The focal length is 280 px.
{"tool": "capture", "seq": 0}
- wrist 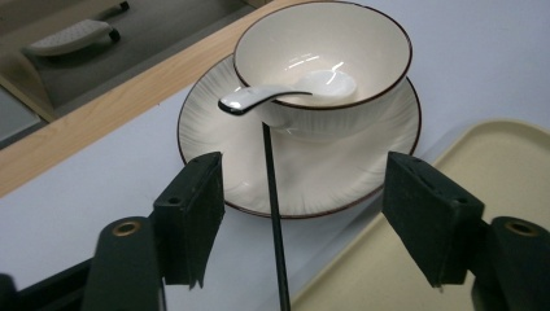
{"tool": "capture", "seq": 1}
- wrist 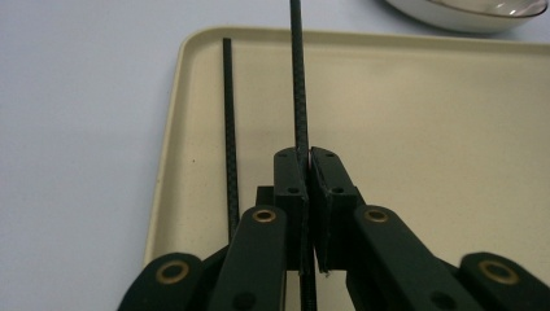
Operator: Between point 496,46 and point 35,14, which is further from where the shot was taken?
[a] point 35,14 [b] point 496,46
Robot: b
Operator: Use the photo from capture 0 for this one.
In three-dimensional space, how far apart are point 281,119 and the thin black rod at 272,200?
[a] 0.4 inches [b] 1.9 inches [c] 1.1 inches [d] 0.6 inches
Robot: b
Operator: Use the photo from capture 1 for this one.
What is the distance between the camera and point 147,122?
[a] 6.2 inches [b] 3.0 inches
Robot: a
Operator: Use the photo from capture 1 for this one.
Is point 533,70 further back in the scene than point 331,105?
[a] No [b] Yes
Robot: b
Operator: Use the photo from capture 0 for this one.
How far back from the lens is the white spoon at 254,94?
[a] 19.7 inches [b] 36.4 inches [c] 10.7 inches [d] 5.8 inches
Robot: d
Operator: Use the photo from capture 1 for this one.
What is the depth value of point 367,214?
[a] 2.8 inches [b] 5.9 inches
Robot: a
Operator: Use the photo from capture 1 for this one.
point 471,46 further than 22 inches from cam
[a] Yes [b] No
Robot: b
